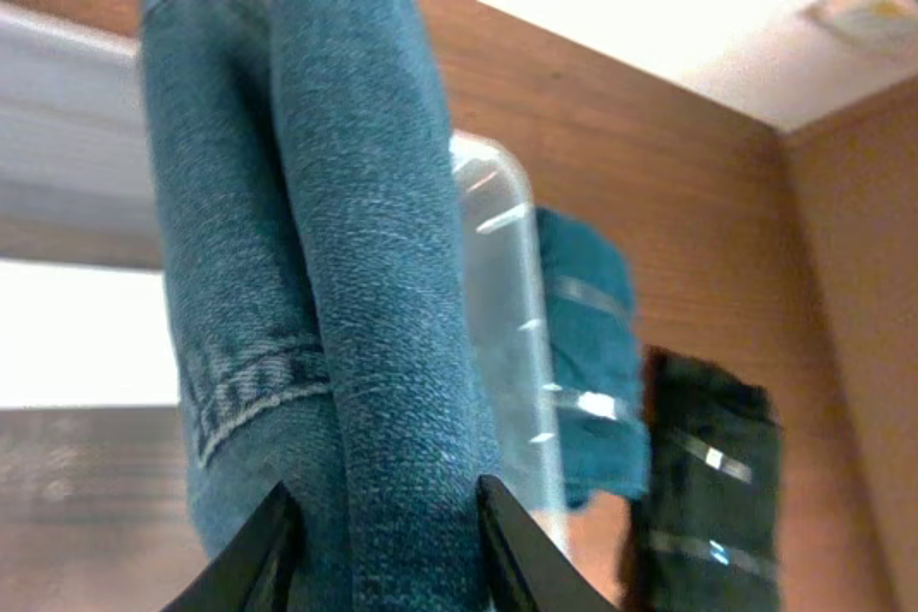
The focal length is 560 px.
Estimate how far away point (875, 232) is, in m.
0.641
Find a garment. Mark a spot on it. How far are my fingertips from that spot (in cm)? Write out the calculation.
Where the fingertips would meet: pixel (391, 508), depth ≈ 9.5 cm
Garment: pixel (587, 281), depth ≈ 36.8 cm
Ahead = object depth - fingertip depth = 36.8 - 9.5 = 27.3 cm
Right of the fingertips ≈ 12.6 cm
Down from the fingertips ≈ -5.3 cm
Straight-line distance = √(ahead² + right² + down²) = √(27.3² + 12.6² + (-5.3)²) = 30.5 cm
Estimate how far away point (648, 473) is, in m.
0.451
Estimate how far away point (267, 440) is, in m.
0.089
